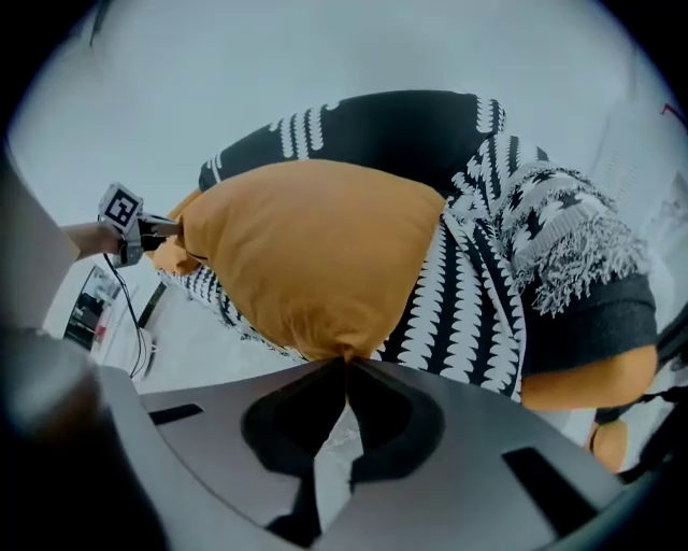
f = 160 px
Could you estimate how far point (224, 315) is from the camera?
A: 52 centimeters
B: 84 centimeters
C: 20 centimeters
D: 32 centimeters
D: 32 centimeters
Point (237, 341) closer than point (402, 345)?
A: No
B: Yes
A: No
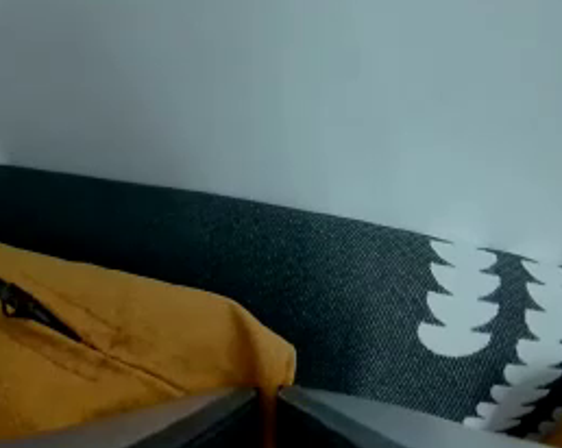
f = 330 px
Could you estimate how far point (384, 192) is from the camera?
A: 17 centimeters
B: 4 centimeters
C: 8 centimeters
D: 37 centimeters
A: 17 centimeters
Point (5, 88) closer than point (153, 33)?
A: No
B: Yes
A: No
